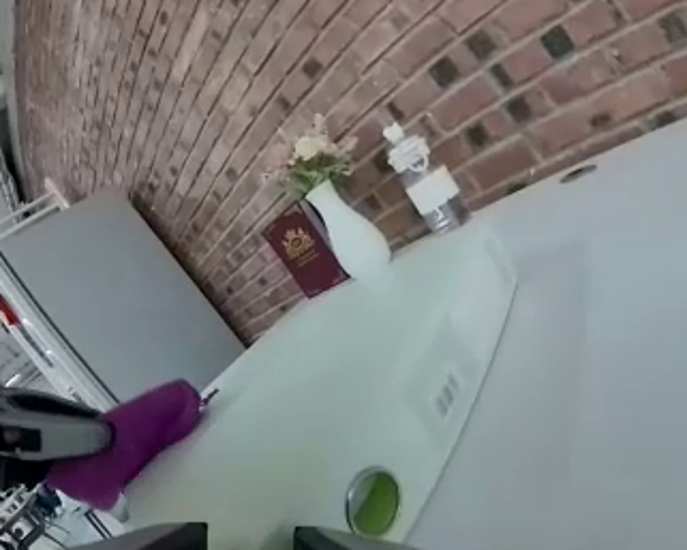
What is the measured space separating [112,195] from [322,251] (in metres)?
0.853

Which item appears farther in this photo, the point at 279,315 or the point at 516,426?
the point at 279,315

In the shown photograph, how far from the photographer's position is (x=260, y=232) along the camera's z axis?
947 mm

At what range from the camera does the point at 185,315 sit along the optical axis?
104.8 centimetres

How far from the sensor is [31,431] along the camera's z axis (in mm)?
137

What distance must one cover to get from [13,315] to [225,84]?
42.12 inches

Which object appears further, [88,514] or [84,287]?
[88,514]

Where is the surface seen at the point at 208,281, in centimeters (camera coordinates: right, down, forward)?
(-51.8, 0.9, 119.9)

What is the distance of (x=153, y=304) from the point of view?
0.982 meters

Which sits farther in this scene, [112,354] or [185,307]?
[185,307]

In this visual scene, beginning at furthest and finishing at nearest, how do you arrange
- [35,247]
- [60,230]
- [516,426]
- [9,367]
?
1. [9,367]
2. [60,230]
3. [35,247]
4. [516,426]

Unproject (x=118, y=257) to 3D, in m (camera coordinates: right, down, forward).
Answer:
(-0.756, -0.098, 0.958)

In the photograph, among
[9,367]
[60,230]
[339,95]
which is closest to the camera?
[339,95]

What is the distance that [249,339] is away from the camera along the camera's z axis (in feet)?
4.122

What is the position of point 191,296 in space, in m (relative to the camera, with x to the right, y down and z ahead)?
(-0.547, 0.060, 1.097)

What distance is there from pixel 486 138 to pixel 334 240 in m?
0.337

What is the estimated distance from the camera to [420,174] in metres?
0.584

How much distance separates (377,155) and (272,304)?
60.4 centimetres

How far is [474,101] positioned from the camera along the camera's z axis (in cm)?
56.3

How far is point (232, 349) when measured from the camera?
112.5 cm

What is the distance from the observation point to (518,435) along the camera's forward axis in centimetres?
14.9

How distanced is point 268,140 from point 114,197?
696 mm

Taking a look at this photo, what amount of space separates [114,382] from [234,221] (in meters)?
0.634
